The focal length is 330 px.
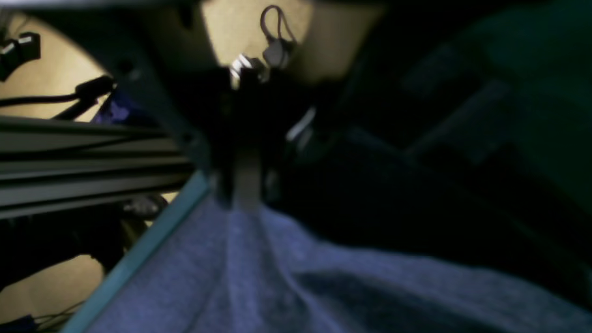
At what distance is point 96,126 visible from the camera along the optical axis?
0.305 m

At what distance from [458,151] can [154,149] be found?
285 mm

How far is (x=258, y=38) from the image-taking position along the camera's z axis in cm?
104.2

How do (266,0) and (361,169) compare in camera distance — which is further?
(266,0)

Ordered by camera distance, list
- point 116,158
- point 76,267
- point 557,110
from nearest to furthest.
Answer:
point 557,110 → point 116,158 → point 76,267

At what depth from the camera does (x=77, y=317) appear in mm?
288

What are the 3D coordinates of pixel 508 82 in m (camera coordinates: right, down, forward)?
(0.093, -0.037, 0.166)

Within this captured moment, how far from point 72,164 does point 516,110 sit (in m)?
0.301

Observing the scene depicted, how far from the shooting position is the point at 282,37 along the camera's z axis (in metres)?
1.010

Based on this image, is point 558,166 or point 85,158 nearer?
point 558,166

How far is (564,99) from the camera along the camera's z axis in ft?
0.525

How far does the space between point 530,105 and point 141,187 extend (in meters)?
0.339

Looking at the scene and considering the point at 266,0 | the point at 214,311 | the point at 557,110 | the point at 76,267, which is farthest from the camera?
the point at 76,267

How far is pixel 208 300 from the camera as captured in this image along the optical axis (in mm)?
220

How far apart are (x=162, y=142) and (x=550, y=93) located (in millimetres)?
316

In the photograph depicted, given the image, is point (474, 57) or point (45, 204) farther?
point (45, 204)

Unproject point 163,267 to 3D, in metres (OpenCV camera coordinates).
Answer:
(-0.091, 0.070, 0.228)

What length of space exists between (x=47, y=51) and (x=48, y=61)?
43mm

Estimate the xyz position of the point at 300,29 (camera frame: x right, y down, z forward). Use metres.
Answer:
(0.013, -0.408, 0.995)

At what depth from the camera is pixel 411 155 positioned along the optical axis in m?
0.168

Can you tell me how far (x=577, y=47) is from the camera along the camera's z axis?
15.7 cm

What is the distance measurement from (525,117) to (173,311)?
22.9 centimetres

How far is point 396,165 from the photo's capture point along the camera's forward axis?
0.559 feet
